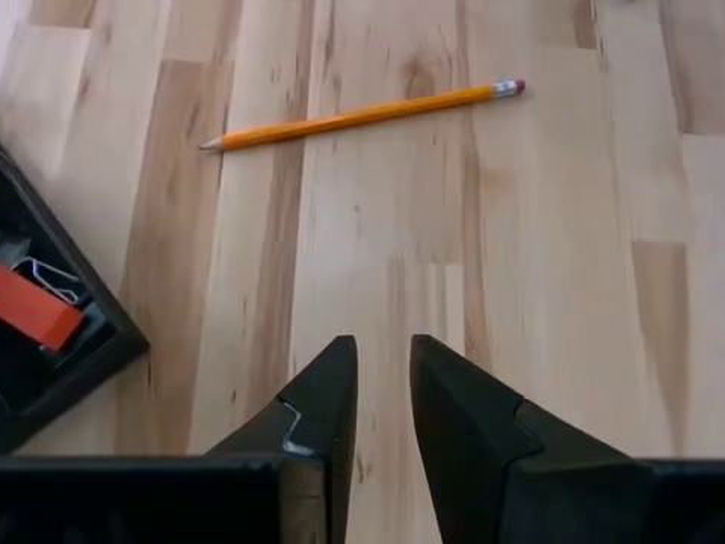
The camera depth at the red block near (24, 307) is 22.4 cm.
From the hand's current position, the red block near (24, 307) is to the left.
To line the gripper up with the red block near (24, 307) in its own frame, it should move 16.0 cm left and 3.5 cm down.
